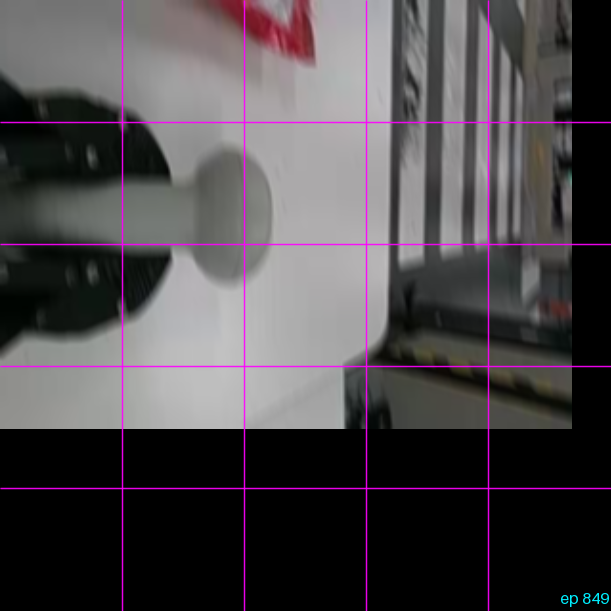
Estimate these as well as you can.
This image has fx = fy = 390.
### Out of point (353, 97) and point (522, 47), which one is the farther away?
point (522, 47)

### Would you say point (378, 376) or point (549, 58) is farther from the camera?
point (549, 58)

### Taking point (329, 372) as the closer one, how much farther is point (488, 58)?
3.47 meters

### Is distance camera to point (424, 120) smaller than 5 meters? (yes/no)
yes

